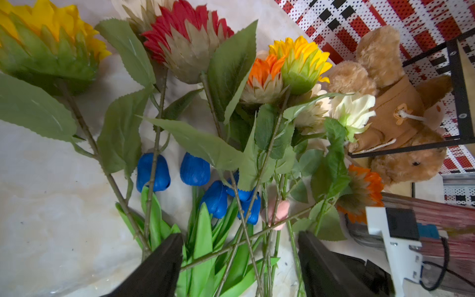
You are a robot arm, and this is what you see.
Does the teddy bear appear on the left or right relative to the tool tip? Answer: right
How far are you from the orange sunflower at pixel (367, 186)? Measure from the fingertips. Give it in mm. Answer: about 266 millimeters
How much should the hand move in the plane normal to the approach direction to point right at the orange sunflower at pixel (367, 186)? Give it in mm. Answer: right 203 millimeters, down 85 millimeters
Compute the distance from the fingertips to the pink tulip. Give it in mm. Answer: about 159 millimeters
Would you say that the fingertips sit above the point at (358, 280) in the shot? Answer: yes
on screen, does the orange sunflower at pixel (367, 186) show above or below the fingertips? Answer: above
